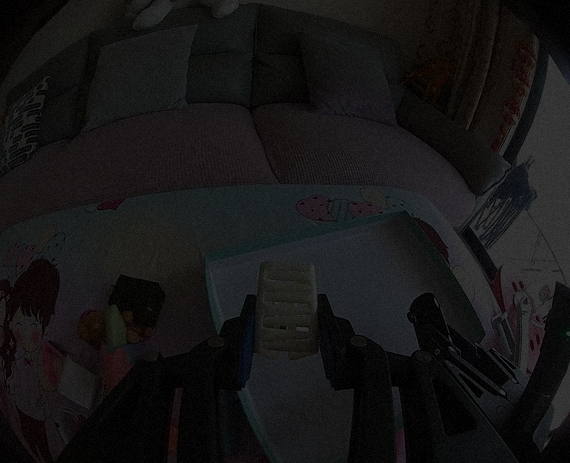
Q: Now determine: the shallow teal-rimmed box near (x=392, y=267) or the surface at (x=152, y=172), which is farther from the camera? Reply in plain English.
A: Between the shallow teal-rimmed box near (x=392, y=267) and the surface at (x=152, y=172), the more distant from the lens is the surface at (x=152, y=172).
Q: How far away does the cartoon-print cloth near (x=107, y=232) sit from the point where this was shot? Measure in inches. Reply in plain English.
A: The camera is separated from the cartoon-print cloth near (x=107, y=232) by 9.2 inches.
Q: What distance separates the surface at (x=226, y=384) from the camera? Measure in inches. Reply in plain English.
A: The distance from the camera to the surface at (x=226, y=384) comes out to 2.5 inches.
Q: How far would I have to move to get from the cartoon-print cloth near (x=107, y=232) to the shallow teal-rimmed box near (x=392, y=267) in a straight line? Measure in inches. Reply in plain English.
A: The 3D distance between the cartoon-print cloth near (x=107, y=232) and the shallow teal-rimmed box near (x=392, y=267) comes to 15.5 inches.
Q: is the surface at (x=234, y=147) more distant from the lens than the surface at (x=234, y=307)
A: Yes
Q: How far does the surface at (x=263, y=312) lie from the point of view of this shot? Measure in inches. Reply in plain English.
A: In this image, the depth of the surface at (x=263, y=312) is roughly 4.1 inches.
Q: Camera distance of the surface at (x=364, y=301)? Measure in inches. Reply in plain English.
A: The camera sees the surface at (x=364, y=301) at a depth of 9.1 inches.
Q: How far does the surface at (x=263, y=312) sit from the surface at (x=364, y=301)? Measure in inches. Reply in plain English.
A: Measured point to point, the surface at (x=364, y=301) and the surface at (x=263, y=312) are 6.5 inches apart.
